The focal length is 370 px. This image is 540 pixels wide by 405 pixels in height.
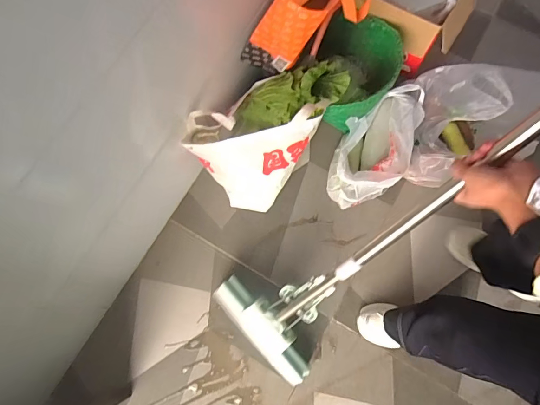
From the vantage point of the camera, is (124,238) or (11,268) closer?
(11,268)

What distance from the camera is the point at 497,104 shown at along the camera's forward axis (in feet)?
3.35

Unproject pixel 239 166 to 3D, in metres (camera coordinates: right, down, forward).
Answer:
(-0.085, -0.099, 1.032)

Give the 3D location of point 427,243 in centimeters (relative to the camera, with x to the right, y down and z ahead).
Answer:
(48.0, 12.4, 113.3)

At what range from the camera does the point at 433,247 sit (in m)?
1.13

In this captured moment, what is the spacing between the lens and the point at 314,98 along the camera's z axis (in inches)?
35.37

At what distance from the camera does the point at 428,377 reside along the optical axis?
1076 millimetres

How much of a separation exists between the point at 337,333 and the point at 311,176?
1.622 feet

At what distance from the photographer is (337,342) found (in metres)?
1.10

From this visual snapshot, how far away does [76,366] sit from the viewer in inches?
41.12

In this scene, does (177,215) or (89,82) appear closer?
(89,82)

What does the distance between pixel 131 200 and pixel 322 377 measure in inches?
30.55

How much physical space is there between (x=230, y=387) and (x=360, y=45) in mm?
1155

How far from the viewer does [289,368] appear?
1004mm

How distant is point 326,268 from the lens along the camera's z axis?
3.795 ft

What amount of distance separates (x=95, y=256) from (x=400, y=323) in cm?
87.3

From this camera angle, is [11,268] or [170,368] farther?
[170,368]

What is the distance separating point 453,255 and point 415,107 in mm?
458

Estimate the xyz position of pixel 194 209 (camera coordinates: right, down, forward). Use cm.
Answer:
(-24.6, 2.3, 120.7)

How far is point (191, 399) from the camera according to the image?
1.08 meters

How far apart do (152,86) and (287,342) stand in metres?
0.82
